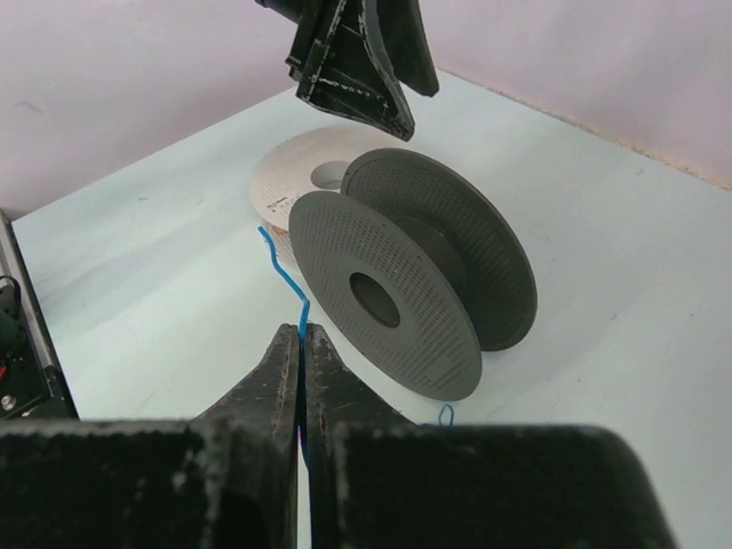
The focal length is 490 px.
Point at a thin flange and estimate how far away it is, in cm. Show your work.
Position in the image: (387, 296)
Endpoints: (302, 198), (469, 393)
Size in pixels = sqrt((469 - 302)^2 + (393 - 198)^2) = 257 px
True size ≈ 18.8 cm
Distance = focal length * true size / size in pixels = 490 * 18.8 / 257 = 35.8 cm
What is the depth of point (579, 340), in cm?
44.8
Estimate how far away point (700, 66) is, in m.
0.526
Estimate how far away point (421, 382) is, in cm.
40.5
